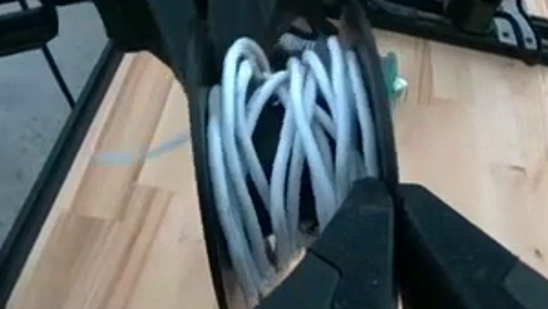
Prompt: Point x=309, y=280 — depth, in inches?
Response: about 2.7 in

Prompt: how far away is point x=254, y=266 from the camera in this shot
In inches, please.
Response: about 4.5 in

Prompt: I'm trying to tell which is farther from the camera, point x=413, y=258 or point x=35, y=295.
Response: point x=35, y=295

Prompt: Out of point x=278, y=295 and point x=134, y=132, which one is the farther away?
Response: point x=134, y=132

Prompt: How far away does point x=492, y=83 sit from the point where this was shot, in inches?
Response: about 25.2 in

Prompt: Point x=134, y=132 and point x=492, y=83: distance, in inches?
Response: about 15.2 in

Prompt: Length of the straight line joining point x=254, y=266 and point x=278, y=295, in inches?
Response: about 2.0 in

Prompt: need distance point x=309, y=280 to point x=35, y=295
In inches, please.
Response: about 15.8 in

